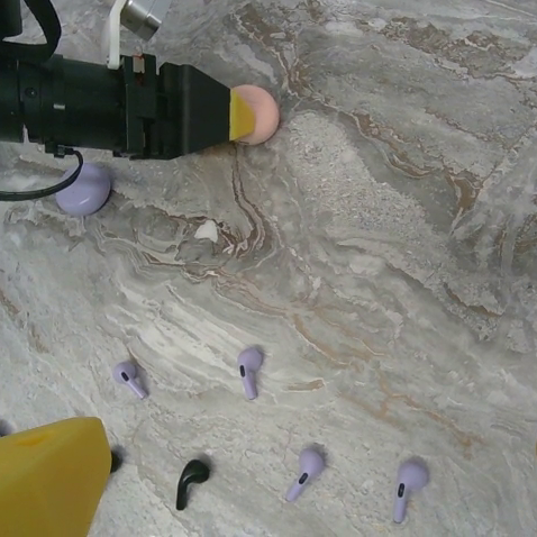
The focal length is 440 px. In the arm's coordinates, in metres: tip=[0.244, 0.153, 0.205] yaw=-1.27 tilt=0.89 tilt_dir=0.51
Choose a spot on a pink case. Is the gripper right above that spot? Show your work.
Pink case: at (258, 114)
Spot straight below the gripper: (404, 446)
Offset right in the picture ≈ -0.093 m
Offset up in the picture ≈ 0.251 m
Picture right, in the arm's axes = (cos(yaw), sin(yaw)) = (cos(-1.27), sin(-1.27)) = (0.296, -0.955)
Picture up, in the arm's axes = (-sin(yaw), cos(yaw)) = (0.955, 0.296)
Move = offset right * picture right + offset up * picture up = -0.093 * (0.296, -0.955) + 0.251 * (0.955, 0.296) = (0.212, 0.163) m
Target = tip + move = (0.244, 0.153) + (0.212, 0.163) = (0.456, 0.316) m
Length of the move = sqrt(0.212^2 + 0.163^2) = 0.267 m
Lined up (within 0.02 m)? 0.267 >= 0.02, so no
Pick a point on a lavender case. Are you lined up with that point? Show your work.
Lavender case: at (84, 189)
Spot straight below the gripper: (404, 446)
Offset right in the picture ≈ -0.256 m
Offset up in the picture ≈ 0.209 m
Picture right, in the arm's axes = (cos(yaw), sin(yaw)) = (cos(-1.27), sin(-1.27)) = (0.296, -0.955)
Picture up, in the arm's axes = (-sin(yaw), cos(yaw)) = (0.955, 0.296)
Move = offset right * picture right + offset up * picture up = -0.256 * (0.296, -0.955) + 0.209 * (0.955, 0.296) = (0.124, 0.306) m
Target = tip + move = (0.244, 0.153) + (0.124, 0.306) = (0.368, 0.459) m
Length of the move = sqrt(0.124^2 + 0.306^2) = 0.330 m
Lined up (within 0.02 m)? 0.330 >= 0.02, so no
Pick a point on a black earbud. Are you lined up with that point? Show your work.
Black earbud: at (194, 471)
Spot straight below the gripper: (404, 446)
Offset right in the picture ≈ -0.134 m
Offset up in the picture ≈ -0.014 m
Picture right, in the arm's axes = (cos(yaw), sin(yaw)) = (cos(-1.27), sin(-1.27)) = (0.296, -0.955)
Picture up, in the arm's axes = (-sin(yaw), cos(yaw)) = (0.955, 0.296)
Move = offset right * picture right + offset up * picture up = -0.134 * (0.296, -0.955) + (-0.014) * (0.955, 0.296) = (-0.053, 0.124) m
Target = tip + move = (0.244, 0.153) + (-0.053, 0.124) = (0.191, 0.277) m
Length of the move = sqrt((-0.053)^2 + 0.124^2) = 0.135 m
Lined up (within 0.02 m)? 0.135 >= 0.02, so no
